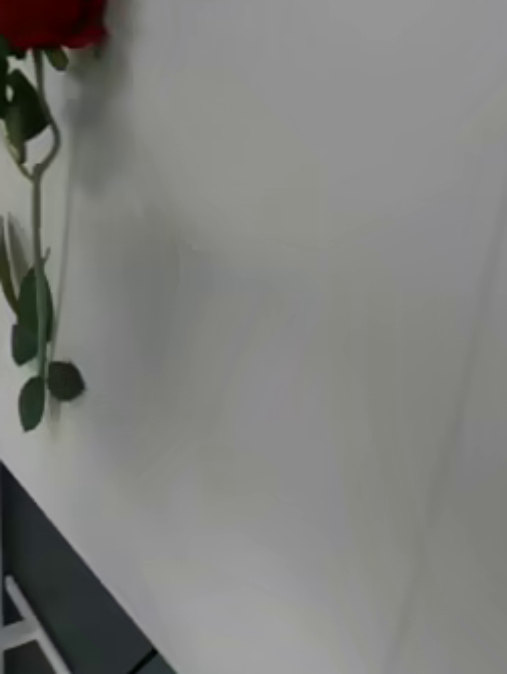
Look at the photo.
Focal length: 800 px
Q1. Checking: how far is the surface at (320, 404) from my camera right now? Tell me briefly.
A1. The surface at (320, 404) appears at a camera distance of 0.336 m.

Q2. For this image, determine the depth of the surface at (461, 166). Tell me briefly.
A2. The z-distance from the camera to the surface at (461, 166) is 0.267 m.

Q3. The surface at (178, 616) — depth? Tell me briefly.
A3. From where the picture was taken, the surface at (178, 616) is about 0.468 m away.

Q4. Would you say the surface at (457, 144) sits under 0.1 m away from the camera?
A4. no

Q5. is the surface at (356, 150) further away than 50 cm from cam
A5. no

